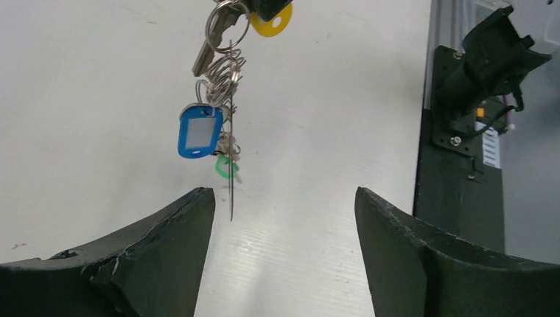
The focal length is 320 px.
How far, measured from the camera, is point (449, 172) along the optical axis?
17.50 inches

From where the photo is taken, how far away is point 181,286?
10.6cm

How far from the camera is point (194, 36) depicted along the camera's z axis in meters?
0.458

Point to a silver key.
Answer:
(209,44)

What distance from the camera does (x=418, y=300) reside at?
0.078 metres

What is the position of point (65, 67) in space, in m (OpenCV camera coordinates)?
(-0.272, -0.115, 0.406)

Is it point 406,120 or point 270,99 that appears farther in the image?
point 406,120

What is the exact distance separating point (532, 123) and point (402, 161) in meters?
0.268

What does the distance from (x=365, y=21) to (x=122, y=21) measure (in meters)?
0.378

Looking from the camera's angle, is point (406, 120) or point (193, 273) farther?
point (406, 120)

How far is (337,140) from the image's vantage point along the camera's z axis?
1.423 feet

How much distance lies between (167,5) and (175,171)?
262 mm

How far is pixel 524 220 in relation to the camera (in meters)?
0.441

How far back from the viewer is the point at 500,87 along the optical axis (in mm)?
414

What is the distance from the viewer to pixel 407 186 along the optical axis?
42.5 cm

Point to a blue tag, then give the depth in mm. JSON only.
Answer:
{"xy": [200, 131], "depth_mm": 177}

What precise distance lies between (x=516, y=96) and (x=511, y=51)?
6.2 cm

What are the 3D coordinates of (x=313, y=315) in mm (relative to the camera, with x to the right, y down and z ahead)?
(36, 169, 345)

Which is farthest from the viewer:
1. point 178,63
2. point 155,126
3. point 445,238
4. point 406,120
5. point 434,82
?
point 434,82
